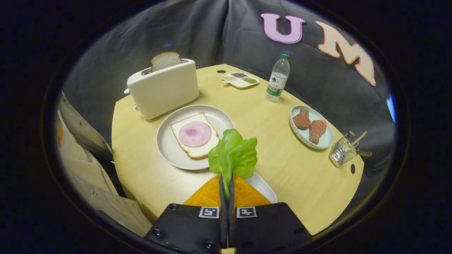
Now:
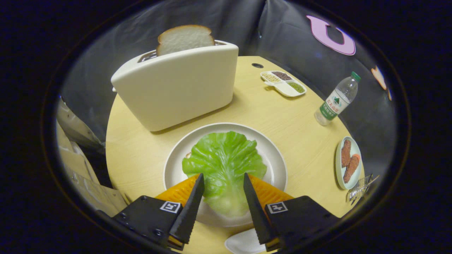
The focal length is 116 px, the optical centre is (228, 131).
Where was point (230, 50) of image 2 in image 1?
[191, 64]
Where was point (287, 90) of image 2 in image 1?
[241, 83]
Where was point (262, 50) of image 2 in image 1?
[226, 58]
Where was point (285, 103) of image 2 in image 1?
[240, 92]
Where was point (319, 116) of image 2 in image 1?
[269, 96]
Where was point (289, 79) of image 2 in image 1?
[245, 76]
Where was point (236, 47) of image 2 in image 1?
[194, 62]
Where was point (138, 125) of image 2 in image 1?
[138, 120]
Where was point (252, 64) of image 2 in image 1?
[217, 71]
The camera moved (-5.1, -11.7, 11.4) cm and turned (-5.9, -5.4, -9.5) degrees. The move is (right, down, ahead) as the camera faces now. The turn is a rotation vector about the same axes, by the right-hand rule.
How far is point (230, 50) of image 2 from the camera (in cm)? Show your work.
Same point in image 1: (191, 64)
Lens distortion: too large to triangulate
Depth by eye ≈ 13.4 cm
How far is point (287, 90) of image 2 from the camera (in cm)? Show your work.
Same point in image 1: (241, 83)
Lens distortion: too large to triangulate
Depth by eye ≈ 32.3 cm
